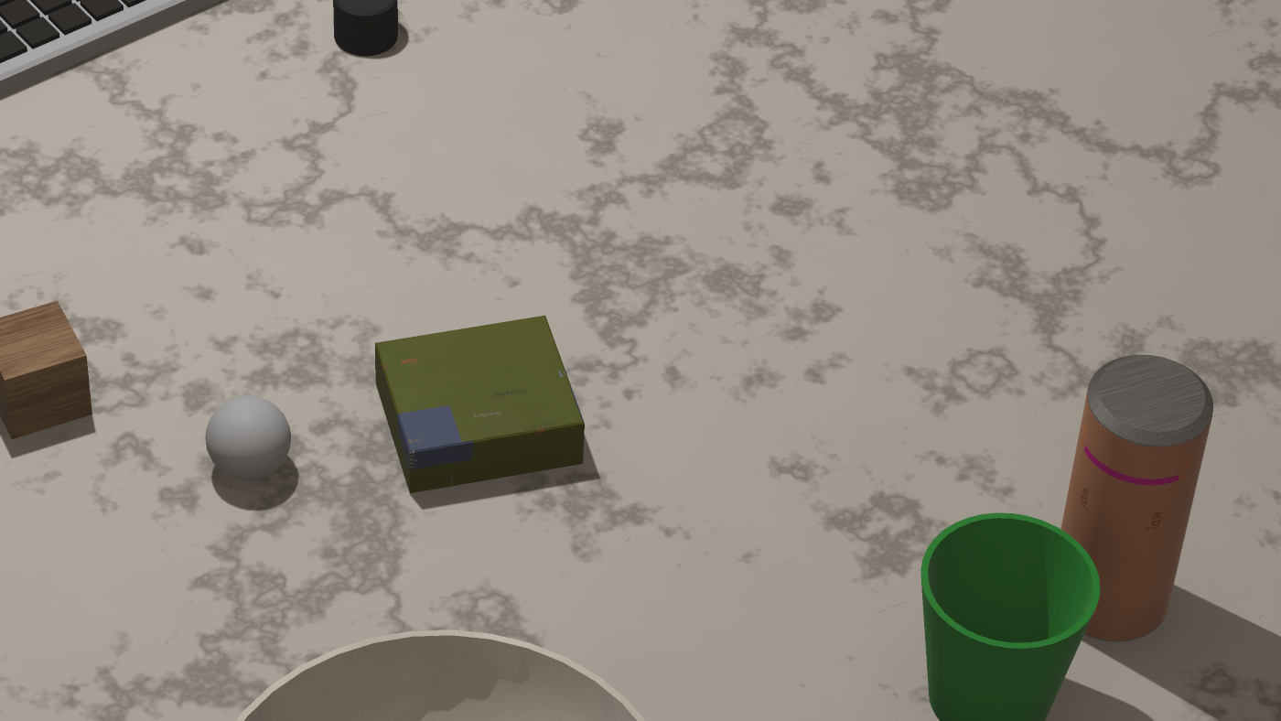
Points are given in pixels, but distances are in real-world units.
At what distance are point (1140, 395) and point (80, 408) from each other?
1.602 ft

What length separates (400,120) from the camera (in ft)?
5.815

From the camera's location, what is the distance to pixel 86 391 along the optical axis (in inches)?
63.28

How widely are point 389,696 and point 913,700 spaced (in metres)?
0.231

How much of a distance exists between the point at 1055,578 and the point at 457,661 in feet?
0.847

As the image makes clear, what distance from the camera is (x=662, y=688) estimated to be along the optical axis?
1520 mm

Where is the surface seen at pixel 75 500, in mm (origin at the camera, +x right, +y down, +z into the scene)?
(-255, 63, 1582)

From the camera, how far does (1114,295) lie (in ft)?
5.593

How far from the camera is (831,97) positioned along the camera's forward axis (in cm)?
179.9

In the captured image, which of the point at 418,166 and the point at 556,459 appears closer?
the point at 556,459

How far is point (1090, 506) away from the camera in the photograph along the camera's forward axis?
1.495 metres

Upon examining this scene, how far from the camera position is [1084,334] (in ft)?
5.528

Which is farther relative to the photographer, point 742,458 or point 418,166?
point 418,166

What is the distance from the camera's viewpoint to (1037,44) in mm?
1836

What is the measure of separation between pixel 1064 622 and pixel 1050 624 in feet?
0.039

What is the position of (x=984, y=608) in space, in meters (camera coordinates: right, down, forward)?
(0.150, 0.108, 1.523)

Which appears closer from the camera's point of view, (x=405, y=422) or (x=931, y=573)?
(x=931, y=573)
